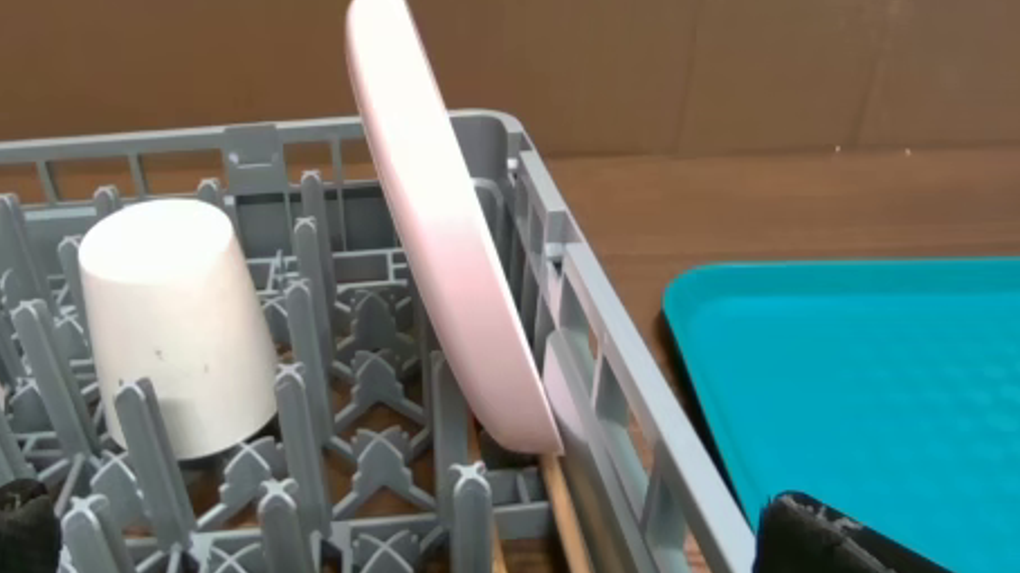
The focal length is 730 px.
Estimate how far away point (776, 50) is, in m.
0.55
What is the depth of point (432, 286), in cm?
19.0
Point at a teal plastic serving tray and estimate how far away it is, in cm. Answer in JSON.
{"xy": [911, 383], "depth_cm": 34.7}
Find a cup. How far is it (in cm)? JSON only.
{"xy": [171, 302], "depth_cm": 25.6}
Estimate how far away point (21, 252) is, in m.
0.39
